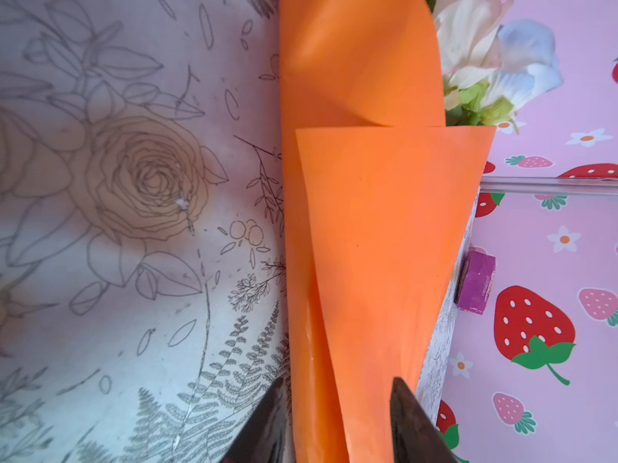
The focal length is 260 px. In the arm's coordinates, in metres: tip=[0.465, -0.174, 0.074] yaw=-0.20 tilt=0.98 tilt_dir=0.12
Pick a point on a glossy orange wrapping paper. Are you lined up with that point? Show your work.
Glossy orange wrapping paper: at (382, 172)
Going straight down, the gripper lands at: (237, 336)
Offset right in the image ≈ 0.073 m
Offset up in the image ≈ 0.076 m
Image right, in the arm's axes = (cos(yaw), sin(yaw)) = (cos(-0.20), sin(-0.20)) = (0.980, -0.199)
Image up, in the arm's axes = (-sin(yaw), cos(yaw)) = (0.199, 0.980)
Move = offset right × image right + offset up × image up = 0.073 × (0.980, -0.199) + 0.076 × (0.199, 0.980) = (0.087, 0.060) m
New position = tip + move = (0.465, -0.174) + (0.087, 0.060) = (0.552, -0.114) m
Distance to move = √(0.087² + 0.060²) = 0.106 m
Lined up (within 0.02 m)? 0.106 ≥ 0.02, so no
